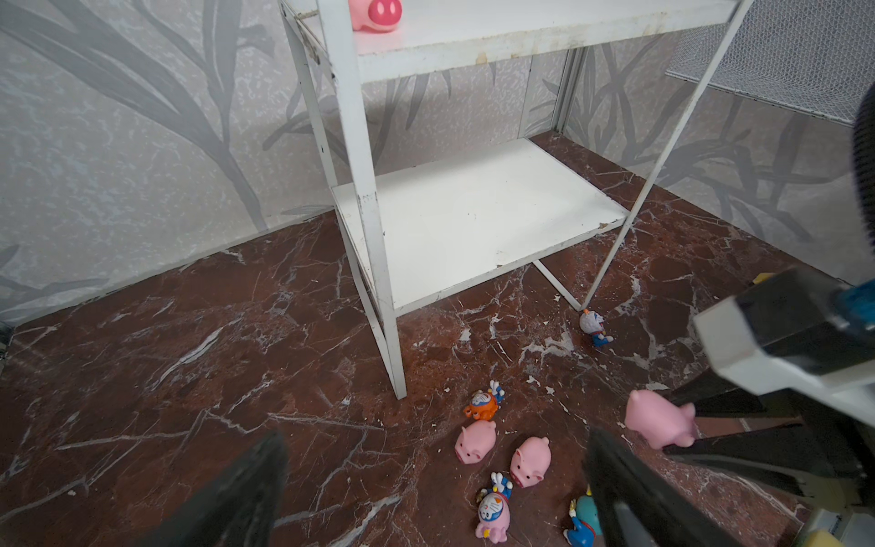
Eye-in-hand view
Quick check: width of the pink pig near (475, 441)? Measured across, the pink pig near (475, 441) comes to 4.1 cm.
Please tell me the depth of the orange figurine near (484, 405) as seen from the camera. Relative to the camera, the orange figurine near (484, 405) sits at a depth of 34.3 cm.
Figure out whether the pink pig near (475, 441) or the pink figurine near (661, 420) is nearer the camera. From the camera's viewpoint, the closer of the pink figurine near (661, 420) and the pink pig near (475, 441) is the pink figurine.
